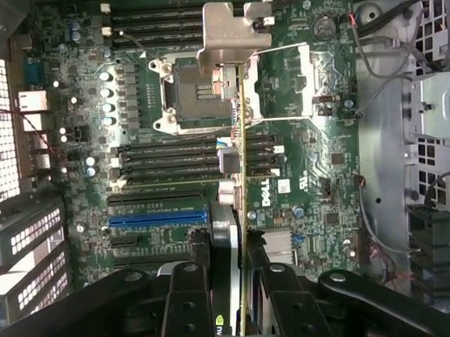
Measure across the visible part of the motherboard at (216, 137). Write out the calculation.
Real size ≈ 30.1 cm
Edges: (33, 147), (357, 131)
Size in pixels = sqrt((357 - 33)^2 + (147 - 131)^2) = 324 px
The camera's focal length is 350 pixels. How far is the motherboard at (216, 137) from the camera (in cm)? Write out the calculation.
Distance = focal length * real size / size in pixels = 350 * 30.1 / 324 = 32.5 cm
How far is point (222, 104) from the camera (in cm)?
32.1
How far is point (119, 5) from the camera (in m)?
0.314
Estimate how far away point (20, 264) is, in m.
0.245
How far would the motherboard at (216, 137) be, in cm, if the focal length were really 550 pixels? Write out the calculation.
Distance = focal length * real size / size in pixels = 550 * 30.1 / 324 = 51.1 cm
